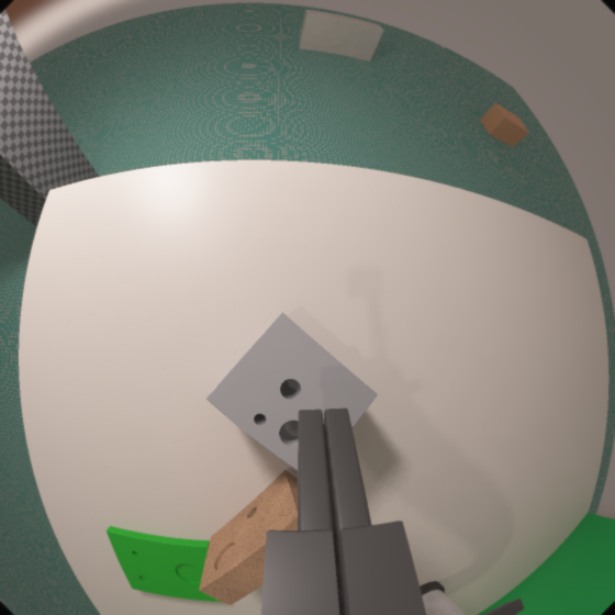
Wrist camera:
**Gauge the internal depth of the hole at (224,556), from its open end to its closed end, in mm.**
4

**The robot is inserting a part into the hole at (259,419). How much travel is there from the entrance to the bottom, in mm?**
20

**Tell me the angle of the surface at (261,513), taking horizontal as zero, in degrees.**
89

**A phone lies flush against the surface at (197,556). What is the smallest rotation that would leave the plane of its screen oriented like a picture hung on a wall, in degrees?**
90

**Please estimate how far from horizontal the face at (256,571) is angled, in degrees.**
0

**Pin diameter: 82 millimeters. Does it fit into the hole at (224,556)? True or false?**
False.

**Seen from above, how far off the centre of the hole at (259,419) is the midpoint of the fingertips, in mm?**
40

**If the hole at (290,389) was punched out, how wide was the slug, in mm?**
18

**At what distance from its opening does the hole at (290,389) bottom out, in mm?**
25

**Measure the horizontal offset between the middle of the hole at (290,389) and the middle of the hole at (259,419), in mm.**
38

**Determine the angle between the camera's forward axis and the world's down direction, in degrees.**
15

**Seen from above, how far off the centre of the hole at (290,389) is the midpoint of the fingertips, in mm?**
12

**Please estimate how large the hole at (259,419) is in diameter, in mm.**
11

